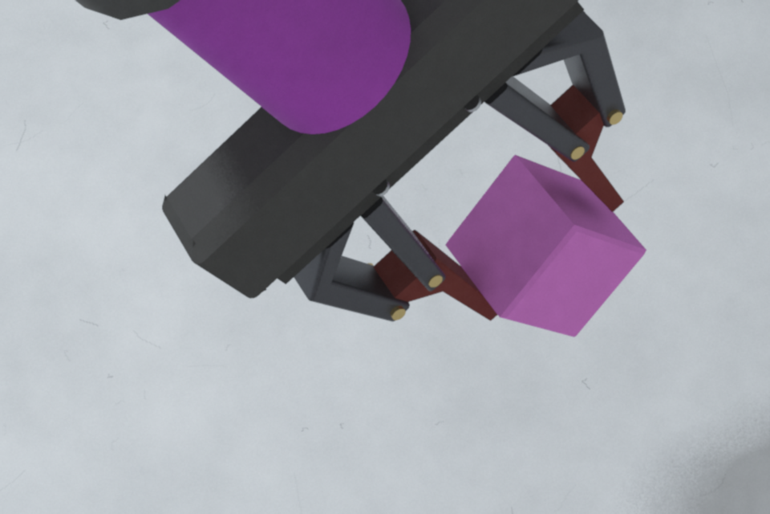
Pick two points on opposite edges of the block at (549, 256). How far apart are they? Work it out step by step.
Real size: about 5.2 cm
Endpoints: (480, 199), (604, 302)
Size in pixels = sqrt((604 - 480)^2 + (302 - 199)^2) = 161 px
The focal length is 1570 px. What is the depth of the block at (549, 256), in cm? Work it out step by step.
Depth = focal length * real size / size in pixels = 1570 * 5.2 / 161 = 50.7 cm
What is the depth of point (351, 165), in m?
0.416
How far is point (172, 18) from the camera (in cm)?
35.7
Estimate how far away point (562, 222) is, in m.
0.476
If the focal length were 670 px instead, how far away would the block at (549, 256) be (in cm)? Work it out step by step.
Depth = focal length * real size / size in pixels = 670 * 5.2 / 161 = 21.6 cm
